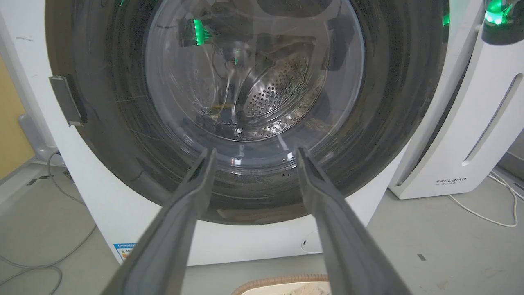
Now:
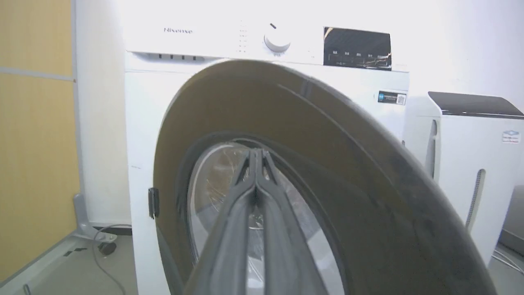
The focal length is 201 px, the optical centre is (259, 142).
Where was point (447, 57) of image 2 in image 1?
out of view
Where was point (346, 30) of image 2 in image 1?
out of view
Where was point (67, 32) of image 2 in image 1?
out of view
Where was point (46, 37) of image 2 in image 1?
out of view
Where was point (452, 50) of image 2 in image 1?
out of view
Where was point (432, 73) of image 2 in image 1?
out of view
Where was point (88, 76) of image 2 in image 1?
out of view
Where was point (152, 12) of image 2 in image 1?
out of view
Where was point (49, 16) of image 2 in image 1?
out of view
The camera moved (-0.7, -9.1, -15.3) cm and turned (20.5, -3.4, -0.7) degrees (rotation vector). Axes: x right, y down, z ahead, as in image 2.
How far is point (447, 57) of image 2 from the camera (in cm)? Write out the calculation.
In image 1: out of view, so can't triangulate
Estimated depth ≈ 90.3 cm
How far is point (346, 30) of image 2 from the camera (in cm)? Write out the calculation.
In image 1: out of view, so can't triangulate
Estimated depth ≈ 43.0 cm
